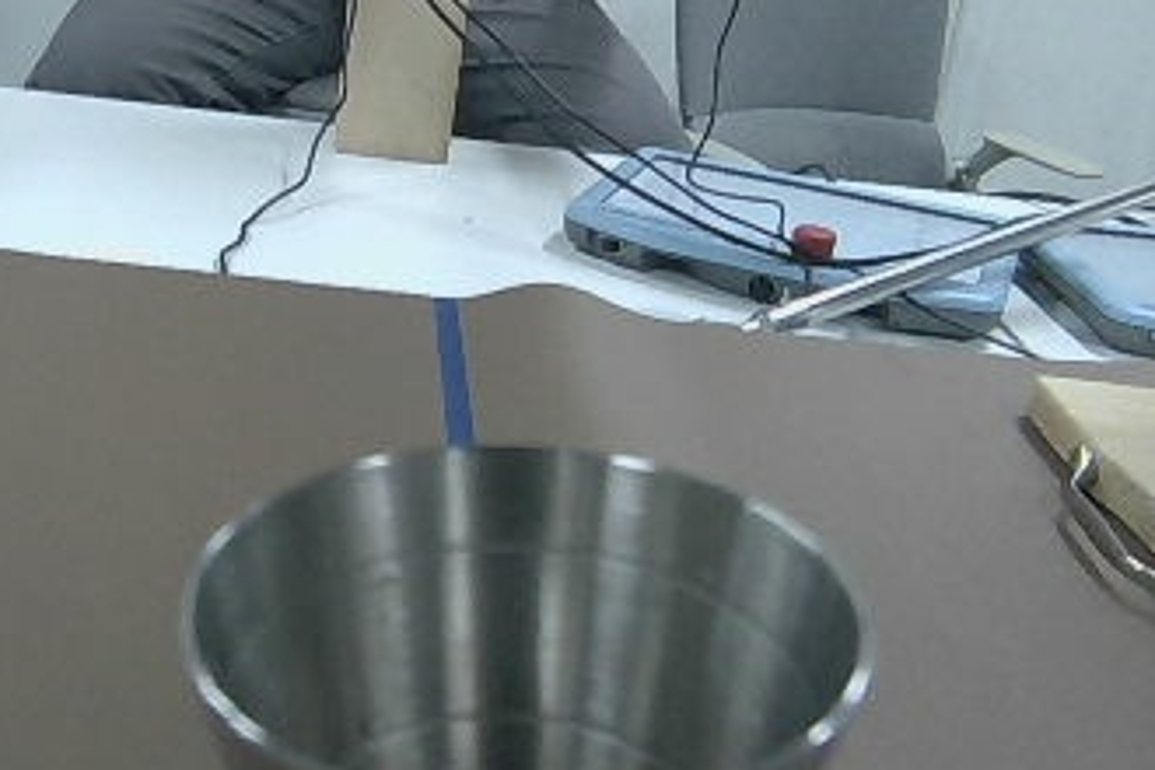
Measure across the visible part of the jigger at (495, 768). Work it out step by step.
Actual size: about 6.7 cm
Edge pixels: (229, 768), (824, 768)
Size in pixels = 824 - 229 = 595 px
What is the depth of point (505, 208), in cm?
122.8
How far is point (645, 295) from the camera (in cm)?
106.7
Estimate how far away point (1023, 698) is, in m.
0.465
